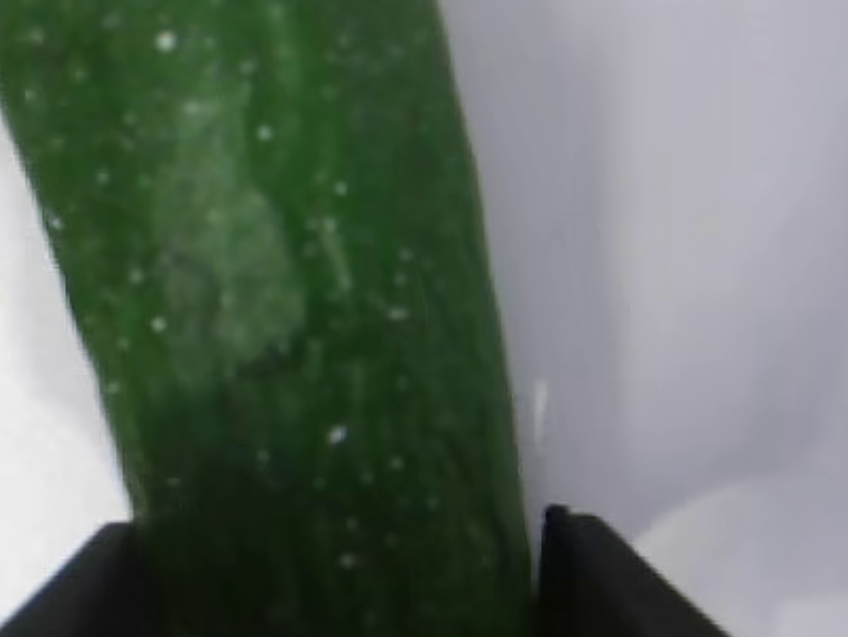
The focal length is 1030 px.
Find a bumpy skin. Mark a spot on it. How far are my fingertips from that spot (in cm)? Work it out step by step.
Where the fingertips would meet: pixel (341, 590), depth ≈ 12.1 cm
Bumpy skin: pixel (227, 87), depth ≈ 8.7 cm
Ahead = object depth - fingertip depth = 8.7 - 12.1 = -3.4 cm
Right of the fingertips ≈ -0.9 cm
Down from the fingertips ≈ -4.9 cm
Straight-line distance = √(ahead² + right² + down²) = √((-3.4)² + (-0.9)² + (-4.9)²) = 6.0 cm
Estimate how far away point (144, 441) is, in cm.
9.7
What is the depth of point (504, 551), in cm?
10.1
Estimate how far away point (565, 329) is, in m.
0.126
